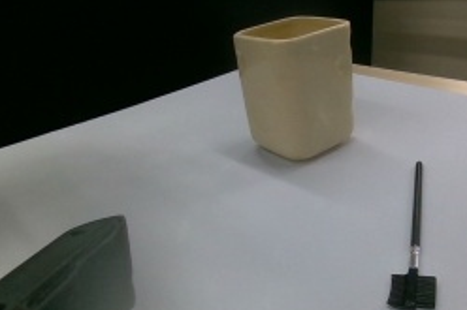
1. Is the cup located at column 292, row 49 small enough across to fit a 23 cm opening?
Yes
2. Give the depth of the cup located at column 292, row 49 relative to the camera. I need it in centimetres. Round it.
~32 cm
